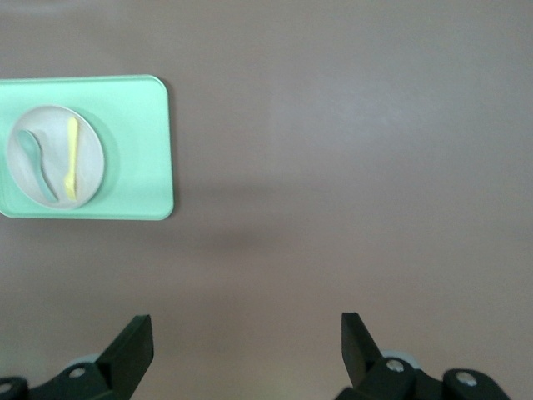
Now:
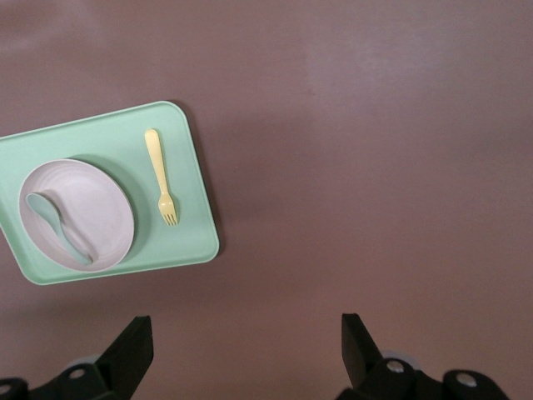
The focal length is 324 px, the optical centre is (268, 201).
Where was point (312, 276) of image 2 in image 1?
[246, 250]
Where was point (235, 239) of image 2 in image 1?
[186, 204]
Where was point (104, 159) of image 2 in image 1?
[92, 114]
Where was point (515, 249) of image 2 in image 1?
[417, 256]
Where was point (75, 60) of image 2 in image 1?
[89, 30]
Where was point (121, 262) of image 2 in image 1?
[83, 206]
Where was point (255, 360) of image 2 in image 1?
[182, 323]
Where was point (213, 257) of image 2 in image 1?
[166, 217]
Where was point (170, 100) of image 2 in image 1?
[157, 77]
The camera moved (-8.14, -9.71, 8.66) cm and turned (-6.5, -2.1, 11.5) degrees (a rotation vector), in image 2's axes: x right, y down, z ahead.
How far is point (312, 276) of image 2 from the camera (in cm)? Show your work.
Match in image 1: (246, 250)
Lens distortion: small
Without the rotation = (246, 250) rotated by (6.5, 2.1, -11.5) degrees = (264, 215)
Disparity in y = 215 − 276 = -61 px
Pixels from centre = 215 − 201 = 14 px
Depth = (focal length × move down − pixels from centre × move ahead) / disparity = (324 × (-9.71) − 14 × 8.66) / (-61) = (-3146.04 − 121.24) / (-61) = -3267.28 / (-61) = 53.6 cm
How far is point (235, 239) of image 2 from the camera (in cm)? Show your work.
Match in image 1: (186, 204)
Lens distortion: small
Without the rotation = (186, 204) rotated by (6.5, 2.1, -11.5) degrees = (197, 183)
Disparity in y = 183 − 239 = -56 px
Pixels from centre = 183 − 201 = -18 px
Depth = (focal length × move down − pixels from centre × move ahead) / disparity = (324 × (-9.71) − (-18) × 8.66) / (-56) = (-3146.04 − (-155.88)) / (-56) = -2990.16 / (-56) = 53.4 cm
